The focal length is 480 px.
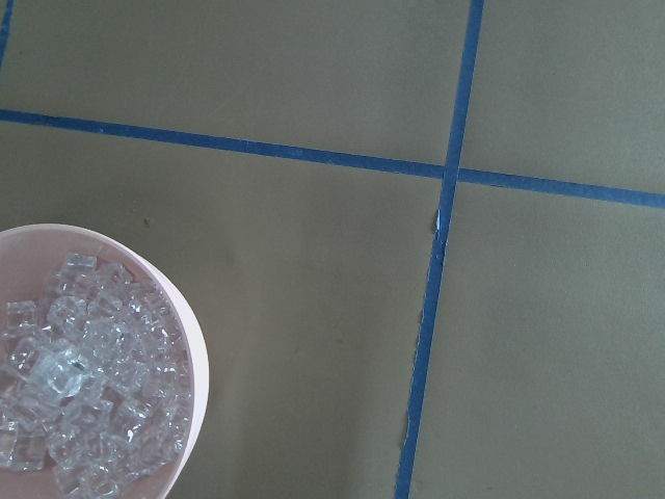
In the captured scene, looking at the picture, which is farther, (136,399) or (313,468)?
(313,468)

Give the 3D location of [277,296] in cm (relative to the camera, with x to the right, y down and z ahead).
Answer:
(-4.3, 3.8, 37.4)

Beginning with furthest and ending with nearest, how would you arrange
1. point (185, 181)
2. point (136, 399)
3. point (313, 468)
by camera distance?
point (185, 181) → point (313, 468) → point (136, 399)

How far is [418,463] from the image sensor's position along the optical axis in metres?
0.35

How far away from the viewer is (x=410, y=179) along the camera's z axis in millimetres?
371

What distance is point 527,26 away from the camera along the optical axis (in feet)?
1.22

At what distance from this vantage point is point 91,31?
1.367 ft

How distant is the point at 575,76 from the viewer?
36.5cm

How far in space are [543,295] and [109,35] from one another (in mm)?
415

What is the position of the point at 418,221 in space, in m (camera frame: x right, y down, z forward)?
(0.065, -0.020, 0.367)

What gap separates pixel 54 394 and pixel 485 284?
1.033 feet

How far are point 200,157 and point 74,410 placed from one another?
209 mm

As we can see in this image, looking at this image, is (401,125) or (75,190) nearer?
(401,125)

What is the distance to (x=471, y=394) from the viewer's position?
350mm

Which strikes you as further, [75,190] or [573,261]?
[75,190]

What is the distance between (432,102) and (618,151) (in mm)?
142

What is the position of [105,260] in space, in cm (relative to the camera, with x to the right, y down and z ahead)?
(-16.5, 0.9, 34.7)

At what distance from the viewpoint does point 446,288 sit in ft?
1.18

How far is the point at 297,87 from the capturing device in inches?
15.33

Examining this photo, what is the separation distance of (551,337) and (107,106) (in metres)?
0.40

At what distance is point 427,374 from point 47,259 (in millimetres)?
285

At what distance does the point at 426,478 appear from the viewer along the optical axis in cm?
34.8

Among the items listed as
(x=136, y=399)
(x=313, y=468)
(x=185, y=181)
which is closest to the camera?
(x=136, y=399)
